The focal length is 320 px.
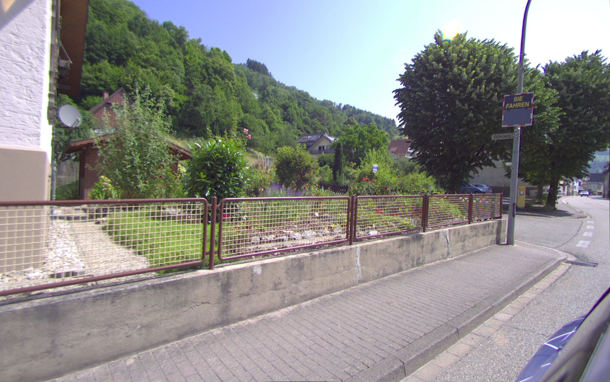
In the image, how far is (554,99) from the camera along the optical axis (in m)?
16.0

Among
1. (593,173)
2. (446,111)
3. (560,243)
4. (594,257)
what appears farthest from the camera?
(593,173)

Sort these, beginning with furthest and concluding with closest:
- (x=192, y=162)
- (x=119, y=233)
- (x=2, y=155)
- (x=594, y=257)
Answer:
(x=594, y=257), (x=192, y=162), (x=119, y=233), (x=2, y=155)

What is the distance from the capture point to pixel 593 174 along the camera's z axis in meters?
20.4

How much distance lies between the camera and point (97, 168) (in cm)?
751

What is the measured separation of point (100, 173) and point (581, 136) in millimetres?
24817

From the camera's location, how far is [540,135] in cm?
1743

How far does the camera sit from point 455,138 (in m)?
17.1

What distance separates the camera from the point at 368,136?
2316 inches

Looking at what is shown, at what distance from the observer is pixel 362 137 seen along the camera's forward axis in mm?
60878

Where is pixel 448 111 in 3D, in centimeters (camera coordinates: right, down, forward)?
(791, -390, 1690)

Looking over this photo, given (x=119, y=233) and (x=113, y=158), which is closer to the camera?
(x=119, y=233)

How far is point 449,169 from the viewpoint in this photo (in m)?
18.9

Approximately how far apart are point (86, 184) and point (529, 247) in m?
14.9

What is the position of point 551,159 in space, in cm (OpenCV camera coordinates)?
(1893, -202, 2386)

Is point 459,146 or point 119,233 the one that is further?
point 459,146

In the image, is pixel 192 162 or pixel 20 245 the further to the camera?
pixel 192 162

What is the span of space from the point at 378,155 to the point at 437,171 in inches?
346

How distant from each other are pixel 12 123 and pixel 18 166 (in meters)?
0.38

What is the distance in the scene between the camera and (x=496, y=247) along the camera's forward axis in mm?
7350

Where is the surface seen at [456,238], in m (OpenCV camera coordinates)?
(3.14, 0.99, 6.38)

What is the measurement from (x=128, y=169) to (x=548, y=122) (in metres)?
19.2

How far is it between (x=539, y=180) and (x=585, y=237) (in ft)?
100
